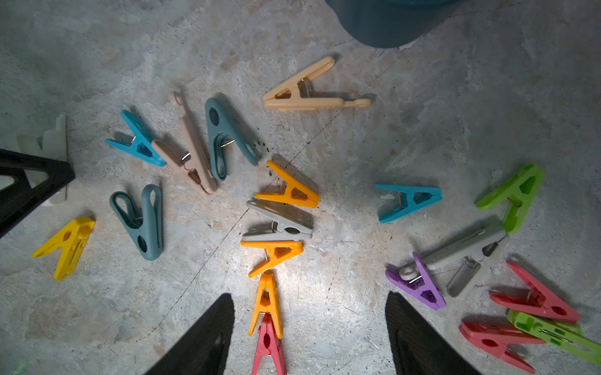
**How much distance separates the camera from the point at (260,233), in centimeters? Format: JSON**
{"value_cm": 16.9}

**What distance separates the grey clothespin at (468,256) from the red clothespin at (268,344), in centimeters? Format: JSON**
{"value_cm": 17.3}

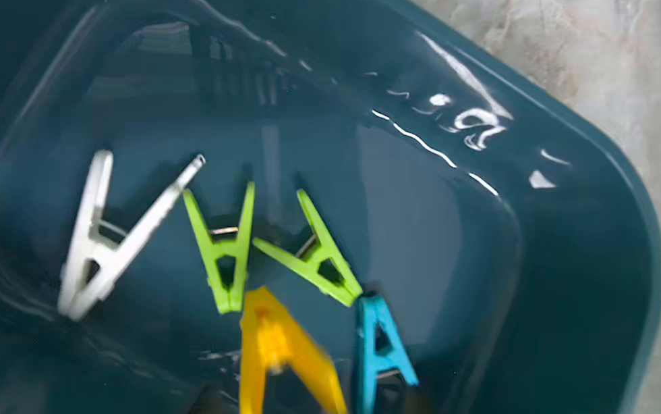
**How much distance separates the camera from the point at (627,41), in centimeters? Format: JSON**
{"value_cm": 23.1}

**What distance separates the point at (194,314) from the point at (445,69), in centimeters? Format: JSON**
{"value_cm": 13.4}

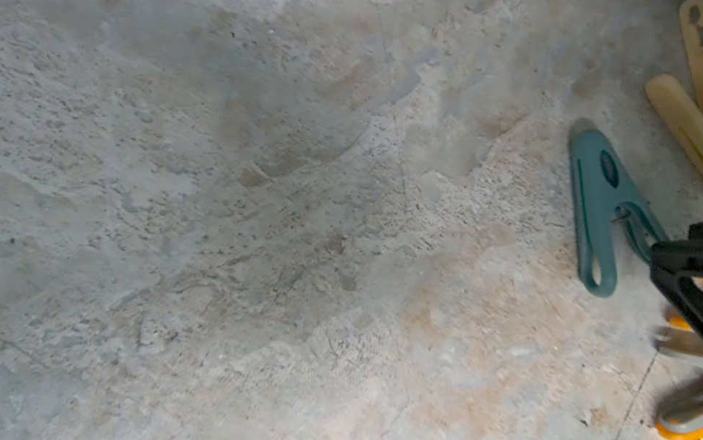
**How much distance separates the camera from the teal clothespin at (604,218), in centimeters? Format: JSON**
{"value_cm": 17.6}

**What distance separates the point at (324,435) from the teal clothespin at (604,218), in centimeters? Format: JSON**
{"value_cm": 12.3}

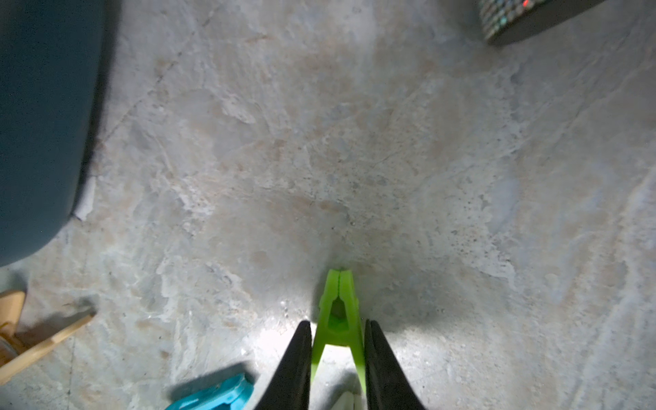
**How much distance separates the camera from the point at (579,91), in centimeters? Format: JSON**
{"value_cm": 8.1}

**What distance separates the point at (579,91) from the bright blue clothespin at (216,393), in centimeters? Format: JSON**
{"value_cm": 18.6}

